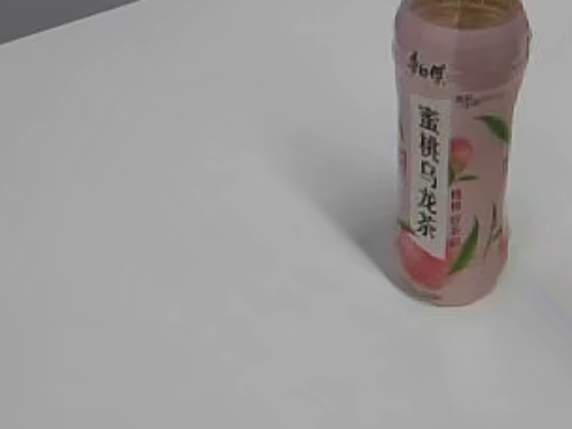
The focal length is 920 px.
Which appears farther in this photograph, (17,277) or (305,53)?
(305,53)

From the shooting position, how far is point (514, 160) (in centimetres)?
60.4

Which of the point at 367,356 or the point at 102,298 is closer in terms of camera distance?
the point at 367,356

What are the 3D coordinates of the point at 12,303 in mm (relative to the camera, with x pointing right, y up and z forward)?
(-152, -51, 546)

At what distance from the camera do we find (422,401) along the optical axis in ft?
1.522

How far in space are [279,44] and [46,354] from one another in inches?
13.01

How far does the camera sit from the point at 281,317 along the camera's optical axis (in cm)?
51.8

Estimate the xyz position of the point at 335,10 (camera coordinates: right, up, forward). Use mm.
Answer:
(42, 169, 774)

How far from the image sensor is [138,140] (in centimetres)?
65.6

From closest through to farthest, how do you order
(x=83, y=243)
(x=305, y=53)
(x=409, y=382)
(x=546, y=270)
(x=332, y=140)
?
(x=409, y=382), (x=546, y=270), (x=83, y=243), (x=332, y=140), (x=305, y=53)

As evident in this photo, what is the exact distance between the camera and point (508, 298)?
0.511m

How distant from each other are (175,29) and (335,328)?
35.5cm

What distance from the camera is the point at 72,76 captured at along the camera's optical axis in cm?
72.3

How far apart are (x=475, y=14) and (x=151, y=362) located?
24.8 centimetres

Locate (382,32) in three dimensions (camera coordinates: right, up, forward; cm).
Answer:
(7.7, 14.5, 74.0)

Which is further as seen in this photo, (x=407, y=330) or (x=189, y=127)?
(x=189, y=127)

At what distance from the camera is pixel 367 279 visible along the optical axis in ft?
1.749

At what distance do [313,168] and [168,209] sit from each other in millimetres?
97

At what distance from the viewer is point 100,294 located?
54.4 centimetres

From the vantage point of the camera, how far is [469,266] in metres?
0.488

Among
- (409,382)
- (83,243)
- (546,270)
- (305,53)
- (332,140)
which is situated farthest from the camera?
(305,53)

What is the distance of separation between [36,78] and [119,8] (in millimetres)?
112

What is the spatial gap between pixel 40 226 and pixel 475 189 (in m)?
0.281
